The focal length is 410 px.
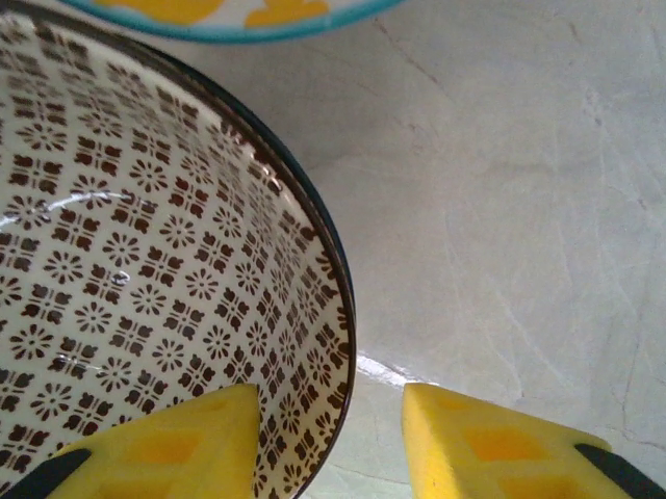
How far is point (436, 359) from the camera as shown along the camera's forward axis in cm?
15.2

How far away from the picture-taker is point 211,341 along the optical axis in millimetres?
137

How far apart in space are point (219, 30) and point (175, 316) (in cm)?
9.0

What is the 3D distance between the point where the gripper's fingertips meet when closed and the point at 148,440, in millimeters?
39

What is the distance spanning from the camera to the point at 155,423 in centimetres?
7.1

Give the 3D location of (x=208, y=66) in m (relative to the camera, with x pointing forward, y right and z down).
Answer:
(0.121, -0.035, -0.055)

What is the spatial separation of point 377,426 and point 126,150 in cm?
13.4

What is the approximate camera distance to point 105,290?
0.439 ft

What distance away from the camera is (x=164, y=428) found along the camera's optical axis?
2.76 inches

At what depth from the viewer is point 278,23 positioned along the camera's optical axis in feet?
0.384

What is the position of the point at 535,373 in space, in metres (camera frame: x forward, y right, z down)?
(0.153, 0.079, 0.046)

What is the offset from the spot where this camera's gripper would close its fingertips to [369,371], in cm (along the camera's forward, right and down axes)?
(6.2, 1.5, 1.1)

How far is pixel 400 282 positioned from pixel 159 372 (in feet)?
0.291

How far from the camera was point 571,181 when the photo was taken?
0.129 meters

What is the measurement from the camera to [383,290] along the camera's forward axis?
14.4 centimetres

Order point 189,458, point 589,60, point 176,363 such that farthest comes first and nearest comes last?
point 176,363 → point 589,60 → point 189,458

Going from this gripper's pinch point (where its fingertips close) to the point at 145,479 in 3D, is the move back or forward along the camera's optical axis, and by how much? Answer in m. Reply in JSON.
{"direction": "back", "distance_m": 0.036}

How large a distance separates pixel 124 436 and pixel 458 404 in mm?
59

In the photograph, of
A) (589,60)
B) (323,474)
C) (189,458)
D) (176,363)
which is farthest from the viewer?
(323,474)

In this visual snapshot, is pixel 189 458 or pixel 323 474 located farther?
pixel 323 474

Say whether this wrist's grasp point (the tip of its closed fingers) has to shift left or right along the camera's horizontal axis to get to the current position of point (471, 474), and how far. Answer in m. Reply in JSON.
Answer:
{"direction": "right", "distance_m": 0.019}

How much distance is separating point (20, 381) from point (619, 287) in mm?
206

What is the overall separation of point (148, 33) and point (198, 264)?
0.071 metres

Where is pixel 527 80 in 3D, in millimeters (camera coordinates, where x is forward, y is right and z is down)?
(120, 59, -51)

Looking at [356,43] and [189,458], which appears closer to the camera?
[189,458]

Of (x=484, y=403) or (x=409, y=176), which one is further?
(x=409, y=176)

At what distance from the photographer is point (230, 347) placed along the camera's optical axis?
13.4 cm
